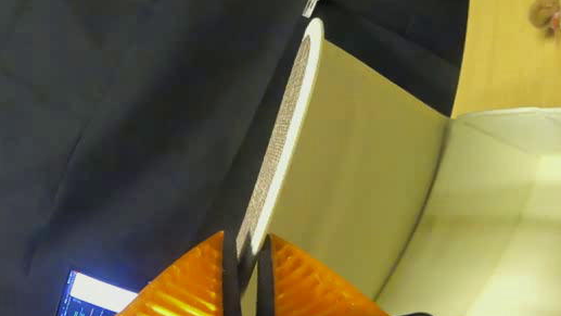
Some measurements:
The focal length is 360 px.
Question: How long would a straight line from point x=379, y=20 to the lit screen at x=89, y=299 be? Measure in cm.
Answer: They're about 113.3 cm apart.

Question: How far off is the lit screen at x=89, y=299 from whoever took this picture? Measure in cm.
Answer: Looks like 71.4 cm.

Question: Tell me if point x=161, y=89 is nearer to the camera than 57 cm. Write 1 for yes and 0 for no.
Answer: 0

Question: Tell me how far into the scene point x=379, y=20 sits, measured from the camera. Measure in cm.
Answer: Around 90.3 cm.

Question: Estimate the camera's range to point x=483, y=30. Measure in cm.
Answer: Around 49.7 cm.

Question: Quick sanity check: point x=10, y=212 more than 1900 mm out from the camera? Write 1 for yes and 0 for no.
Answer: 0

